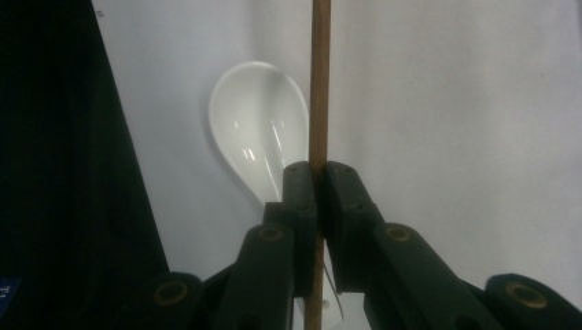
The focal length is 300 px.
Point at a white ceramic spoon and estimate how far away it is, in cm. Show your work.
Position in the image: (260, 125)
Edges: (227, 158), (301, 94)
Apparent span = √((301 − 227)² + (158 − 94)²) = 98 px
Actual span ≈ 4.3 cm
Distance from the camera = focal length × actual span ÷ apparent span = 300 × 4.3 ÷ 98 = 13.2 cm
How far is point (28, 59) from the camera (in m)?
0.151
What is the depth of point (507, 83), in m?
0.159
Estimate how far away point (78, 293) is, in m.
0.188
